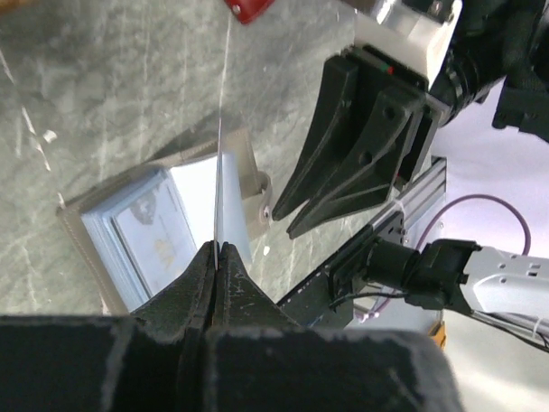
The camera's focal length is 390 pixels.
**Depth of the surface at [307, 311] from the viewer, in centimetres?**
Around 50.1 centimetres.

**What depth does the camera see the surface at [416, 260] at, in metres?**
Around 0.537 metres.

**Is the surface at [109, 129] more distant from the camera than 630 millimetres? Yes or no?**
No.

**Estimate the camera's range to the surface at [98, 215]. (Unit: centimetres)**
Around 24.4 centimetres.

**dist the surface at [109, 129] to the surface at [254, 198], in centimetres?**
Around 13.1 centimetres.

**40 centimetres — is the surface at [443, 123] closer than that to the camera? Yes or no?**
Yes.

